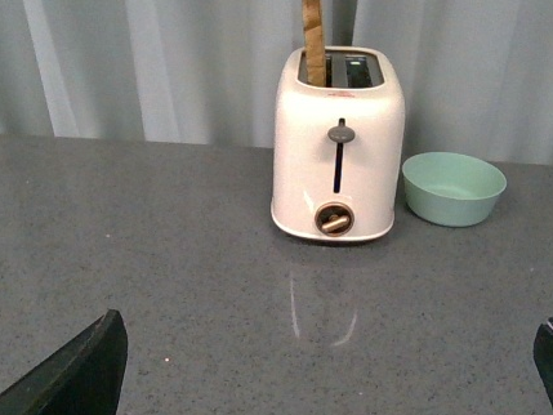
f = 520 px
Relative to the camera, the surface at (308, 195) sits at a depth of 51.5 cm.
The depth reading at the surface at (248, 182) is 69.2 cm.
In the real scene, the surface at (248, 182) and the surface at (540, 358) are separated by 60.5 cm, point to point.
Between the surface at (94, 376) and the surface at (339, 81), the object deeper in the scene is the surface at (339, 81).
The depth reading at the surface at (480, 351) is 42.6 cm.
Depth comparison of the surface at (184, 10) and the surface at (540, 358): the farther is the surface at (184, 10).
